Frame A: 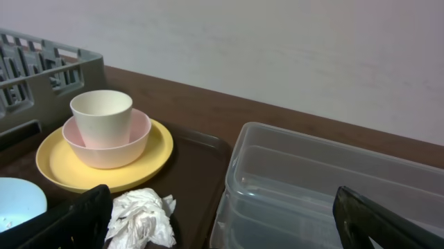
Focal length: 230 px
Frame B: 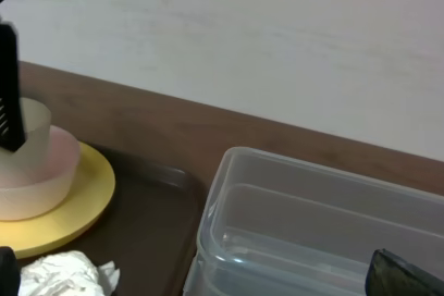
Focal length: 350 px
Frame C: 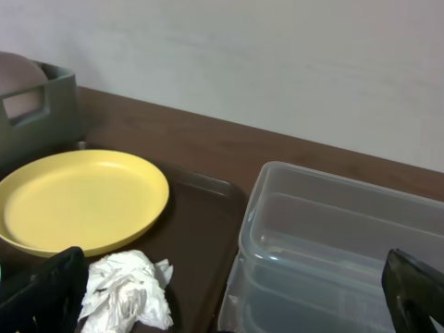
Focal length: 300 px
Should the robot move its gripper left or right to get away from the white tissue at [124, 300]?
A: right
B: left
A
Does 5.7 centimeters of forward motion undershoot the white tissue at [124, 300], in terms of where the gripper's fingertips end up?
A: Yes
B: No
A
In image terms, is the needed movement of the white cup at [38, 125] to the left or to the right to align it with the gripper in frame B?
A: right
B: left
A
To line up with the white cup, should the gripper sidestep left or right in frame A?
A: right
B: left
B
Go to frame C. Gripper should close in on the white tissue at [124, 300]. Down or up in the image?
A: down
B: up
A
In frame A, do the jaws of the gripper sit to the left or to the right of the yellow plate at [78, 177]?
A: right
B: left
A
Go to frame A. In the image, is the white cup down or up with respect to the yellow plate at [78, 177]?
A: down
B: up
B
